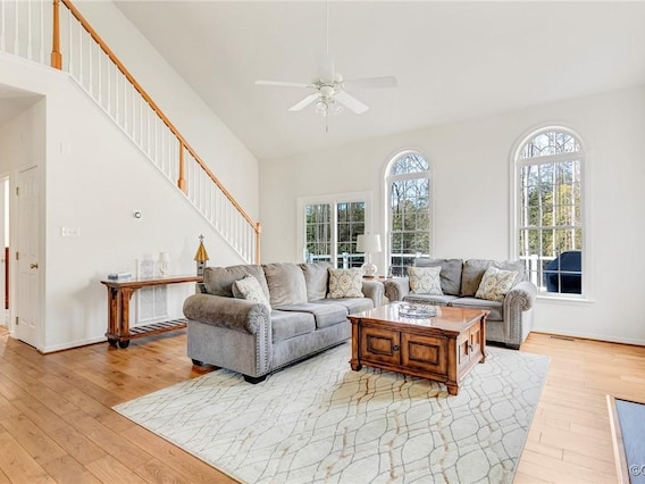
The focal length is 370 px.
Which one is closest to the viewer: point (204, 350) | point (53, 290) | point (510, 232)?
point (204, 350)

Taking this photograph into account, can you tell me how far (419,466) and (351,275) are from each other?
2.87m

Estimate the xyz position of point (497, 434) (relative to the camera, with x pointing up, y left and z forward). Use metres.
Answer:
(-1.21, -1.10, 2.30)

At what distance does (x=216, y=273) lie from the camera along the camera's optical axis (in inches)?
148

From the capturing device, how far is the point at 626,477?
186 centimetres

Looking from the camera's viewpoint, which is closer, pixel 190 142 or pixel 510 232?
pixel 510 232

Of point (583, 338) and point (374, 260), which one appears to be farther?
point (374, 260)

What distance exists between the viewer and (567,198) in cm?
477

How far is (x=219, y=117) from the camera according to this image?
7.36 metres

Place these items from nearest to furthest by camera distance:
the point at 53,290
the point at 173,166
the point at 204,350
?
the point at 204,350, the point at 53,290, the point at 173,166

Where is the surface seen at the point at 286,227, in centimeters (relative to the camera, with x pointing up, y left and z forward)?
(29, 72, 767)

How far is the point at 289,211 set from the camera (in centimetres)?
764

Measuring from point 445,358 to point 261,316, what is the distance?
5.04 ft

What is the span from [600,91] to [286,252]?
5609 millimetres

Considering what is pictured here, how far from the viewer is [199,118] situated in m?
7.09

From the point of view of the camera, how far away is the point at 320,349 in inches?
151

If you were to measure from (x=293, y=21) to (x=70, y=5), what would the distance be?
8.44 ft

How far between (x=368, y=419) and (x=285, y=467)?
28.3 inches

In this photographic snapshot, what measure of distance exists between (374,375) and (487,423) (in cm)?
109

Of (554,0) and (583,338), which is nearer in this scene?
(554,0)

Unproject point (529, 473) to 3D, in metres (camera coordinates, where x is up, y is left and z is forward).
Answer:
(-1.22, -1.10, 1.94)

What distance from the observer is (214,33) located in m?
5.57

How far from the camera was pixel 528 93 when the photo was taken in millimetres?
4717
